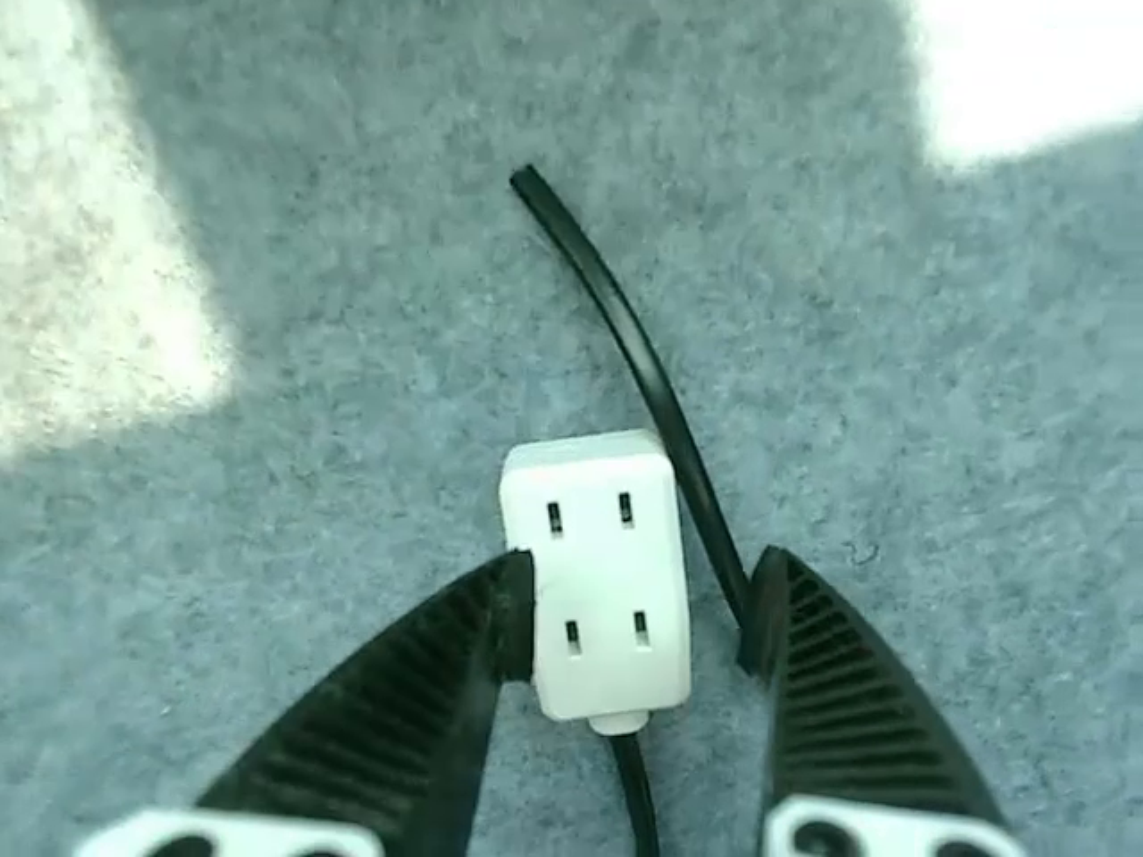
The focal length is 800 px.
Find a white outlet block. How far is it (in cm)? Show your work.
Pixel: (590, 516)
Endpoints: (580, 438), (621, 733)
Apparent span = √((621 - 580)² + (733 - 438)²) = 298 px
True span ≈ 5.7 cm
Distance = focal length · true span / apparent span = 800 · 5.7 / 298 = 15.3 cm
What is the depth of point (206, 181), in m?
0.15
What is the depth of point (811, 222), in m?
0.16
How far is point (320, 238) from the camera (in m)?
0.15
